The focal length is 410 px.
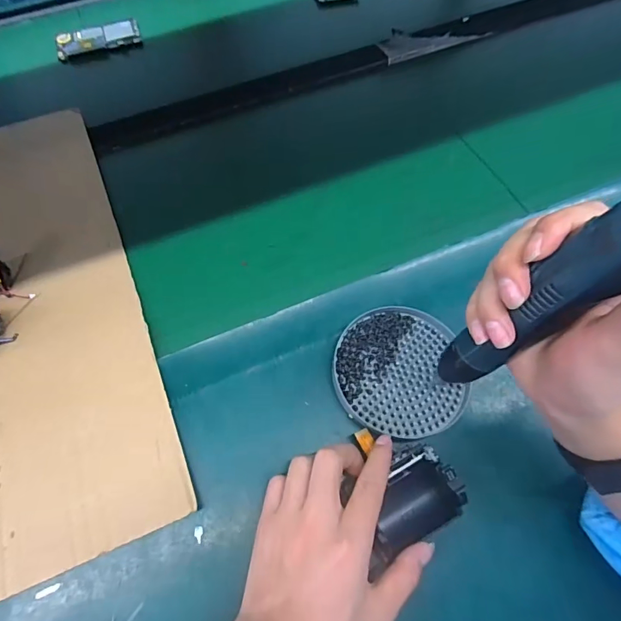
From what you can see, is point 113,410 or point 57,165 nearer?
point 113,410

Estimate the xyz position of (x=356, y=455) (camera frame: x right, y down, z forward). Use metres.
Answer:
(0.033, 0.110, 0.322)

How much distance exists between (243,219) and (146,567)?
34.1 centimetres

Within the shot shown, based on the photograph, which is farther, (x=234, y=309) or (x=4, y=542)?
(x=234, y=309)

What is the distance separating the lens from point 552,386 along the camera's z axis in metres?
0.26

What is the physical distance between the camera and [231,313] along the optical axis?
0.43m

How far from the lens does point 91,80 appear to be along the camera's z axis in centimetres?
56.6

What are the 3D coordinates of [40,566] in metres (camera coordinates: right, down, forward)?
(-0.201, 0.191, 0.290)

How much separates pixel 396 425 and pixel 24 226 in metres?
0.44

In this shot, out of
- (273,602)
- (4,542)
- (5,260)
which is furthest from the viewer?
(5,260)

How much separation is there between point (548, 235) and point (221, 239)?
31.7 centimetres

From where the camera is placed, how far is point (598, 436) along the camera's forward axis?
0.27m

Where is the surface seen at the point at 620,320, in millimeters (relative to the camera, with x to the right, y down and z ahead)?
(142, 4, 210)

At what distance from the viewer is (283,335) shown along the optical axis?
1.286 ft

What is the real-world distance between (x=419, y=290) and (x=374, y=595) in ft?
0.84

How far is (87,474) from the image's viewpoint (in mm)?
322

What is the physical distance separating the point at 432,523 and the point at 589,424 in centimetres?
13.1

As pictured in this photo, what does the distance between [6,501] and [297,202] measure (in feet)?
1.30

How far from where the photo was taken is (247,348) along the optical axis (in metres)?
0.39

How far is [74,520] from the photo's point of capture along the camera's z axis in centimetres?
30.6

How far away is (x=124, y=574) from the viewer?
0.999ft

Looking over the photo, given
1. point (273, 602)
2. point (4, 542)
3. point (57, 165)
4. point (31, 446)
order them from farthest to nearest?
point (57, 165)
point (31, 446)
point (4, 542)
point (273, 602)

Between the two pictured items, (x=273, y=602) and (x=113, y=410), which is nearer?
(x=273, y=602)
